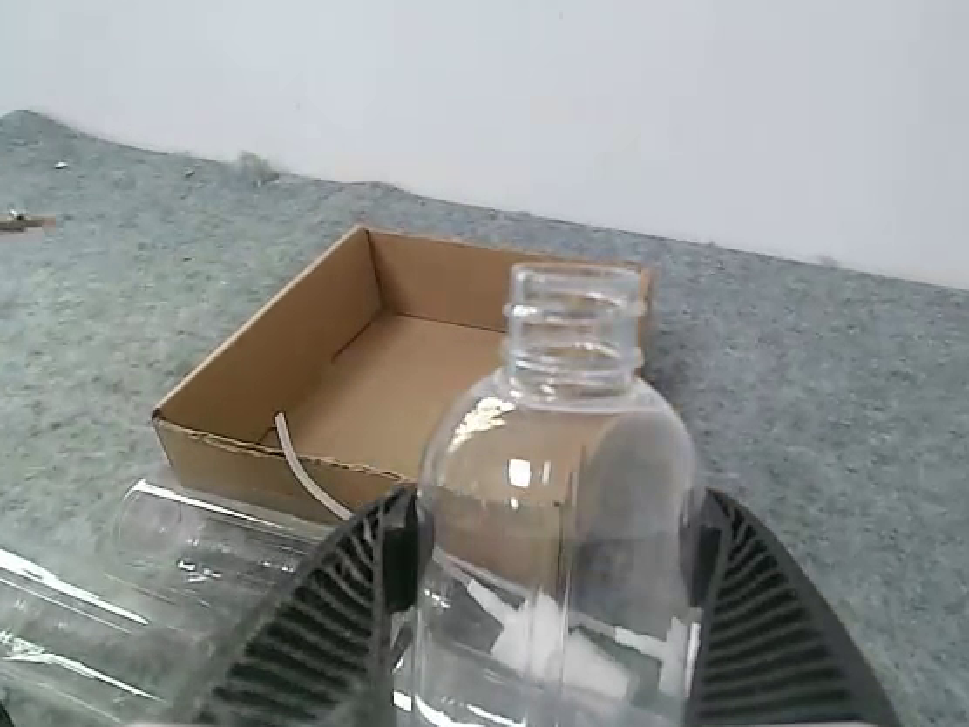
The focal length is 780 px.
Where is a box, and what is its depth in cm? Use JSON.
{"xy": [393, 366], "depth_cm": 38.4}
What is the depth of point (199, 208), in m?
0.53
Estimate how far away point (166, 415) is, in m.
0.29
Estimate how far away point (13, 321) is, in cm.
41.7
